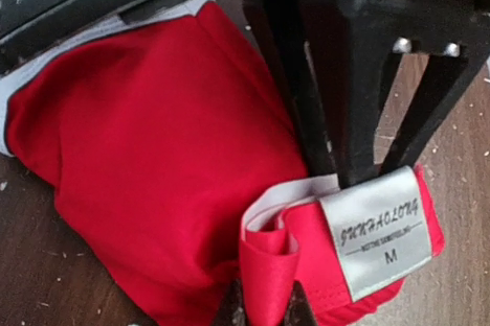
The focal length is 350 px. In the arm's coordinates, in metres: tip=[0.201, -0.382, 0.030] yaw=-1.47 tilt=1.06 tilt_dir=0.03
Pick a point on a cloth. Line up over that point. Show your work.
Cloth: pixel (154, 125)
Spot straight below the gripper: (264, 294)
Gap right in the picture ≈ -0.038 m
Gap up in the picture ≈ 0.051 m
Picture right, in the arm's axes = (cos(yaw), sin(yaw)) = (cos(-1.47), sin(-1.47)) = (0.101, -0.995)
Picture up, in the arm's axes = (-sin(yaw), cos(yaw)) = (0.995, 0.101)
Move = gap right * picture right + gap up * picture up = -0.038 * (0.101, -0.995) + 0.051 * (0.995, 0.101) = (0.047, 0.043) m
New position = tip + move = (0.201, -0.382) + (0.047, 0.043) = (0.248, -0.339) m
Distance to move = sqrt(0.047^2 + 0.043^2) = 0.064 m
Lined up before the move (within 0.02 m)? 0.064 >= 0.02, so no
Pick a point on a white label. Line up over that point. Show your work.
White label: pixel (375, 217)
Spot straight below the gripper: (264, 294)
Gap right in the picture ≈ 0.031 m
Gap up in the picture ≈ 0.021 m
Picture right, in the arm's axes = (cos(yaw), sin(yaw)) = (cos(-1.47), sin(-1.47)) = (0.101, -0.995)
Picture up, in the arm's axes = (-sin(yaw), cos(yaw)) = (0.995, 0.101)
Move = gap right * picture right + gap up * picture up = 0.031 * (0.101, -0.995) + 0.021 * (0.995, 0.101) = (0.024, -0.029) m
New position = tip + move = (0.201, -0.382) + (0.024, -0.029) = (0.225, -0.411) m
Distance to move = sqrt(0.024^2 + (-0.029)^2) = 0.038 m
Lined up before the move (within 0.02 m)? 0.038 >= 0.02, so no
